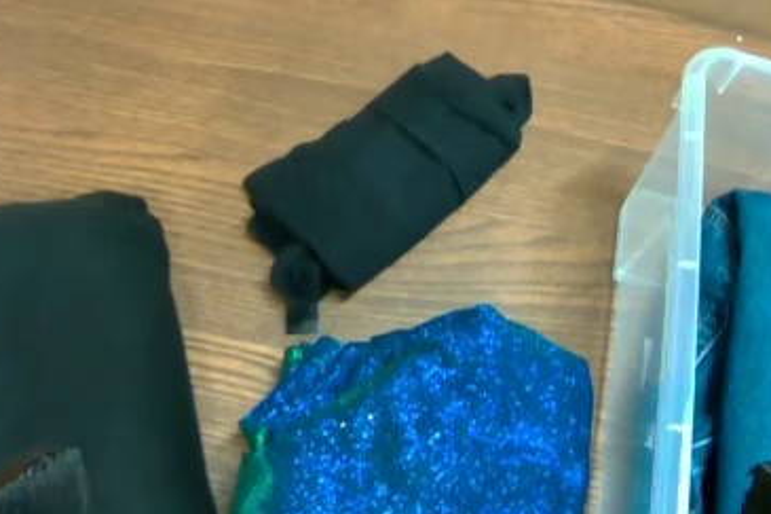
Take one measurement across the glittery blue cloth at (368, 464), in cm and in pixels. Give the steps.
Actual span ≈ 17.4 cm
Edge pixels: (243, 464), (588, 464)
Span in the image = 588 - 243 = 345 px
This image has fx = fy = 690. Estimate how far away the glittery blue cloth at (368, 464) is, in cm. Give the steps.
Depth = focal length * actual span / span in the image = 690 * 17.4 / 345 = 34.8 cm
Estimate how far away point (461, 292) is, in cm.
45.0
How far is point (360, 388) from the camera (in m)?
0.34
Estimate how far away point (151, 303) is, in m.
0.37
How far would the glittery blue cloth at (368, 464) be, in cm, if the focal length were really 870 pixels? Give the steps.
Depth = focal length * actual span / span in the image = 870 * 17.4 / 345 = 43.9 cm
